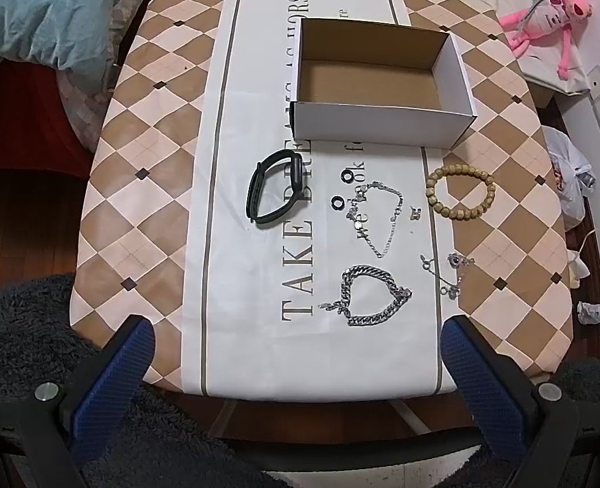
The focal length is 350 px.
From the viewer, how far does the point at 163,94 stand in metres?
0.374

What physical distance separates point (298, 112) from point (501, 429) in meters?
0.297

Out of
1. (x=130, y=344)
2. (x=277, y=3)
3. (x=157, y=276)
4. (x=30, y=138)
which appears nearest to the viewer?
(x=130, y=344)

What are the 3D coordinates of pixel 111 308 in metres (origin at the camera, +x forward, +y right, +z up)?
(0.317, -0.192, -0.069)

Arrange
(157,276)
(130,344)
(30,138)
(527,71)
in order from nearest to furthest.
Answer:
(130,344) < (157,276) < (30,138) < (527,71)

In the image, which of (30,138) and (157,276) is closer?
(157,276)

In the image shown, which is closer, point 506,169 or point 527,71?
point 506,169

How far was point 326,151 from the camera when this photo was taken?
358 millimetres

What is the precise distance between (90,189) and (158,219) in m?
0.101

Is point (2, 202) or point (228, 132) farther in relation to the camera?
point (2, 202)

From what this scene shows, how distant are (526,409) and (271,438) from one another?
0.757 m

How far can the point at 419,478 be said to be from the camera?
29.8 centimetres

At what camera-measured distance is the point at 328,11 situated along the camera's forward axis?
408mm

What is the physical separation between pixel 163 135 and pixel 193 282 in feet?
0.565

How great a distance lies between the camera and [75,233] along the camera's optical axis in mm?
792

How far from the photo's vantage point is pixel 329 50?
366 millimetres

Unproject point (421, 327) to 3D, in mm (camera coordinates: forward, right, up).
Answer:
(318, 117, -83)

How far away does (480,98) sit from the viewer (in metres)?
0.378

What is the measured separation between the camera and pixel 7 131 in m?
0.475

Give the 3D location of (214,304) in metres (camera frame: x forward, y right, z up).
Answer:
(0.321, -0.081, -0.058)

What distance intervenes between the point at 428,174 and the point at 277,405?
0.593 metres

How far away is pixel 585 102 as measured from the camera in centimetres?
66.7

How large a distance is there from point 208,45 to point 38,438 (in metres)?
0.460
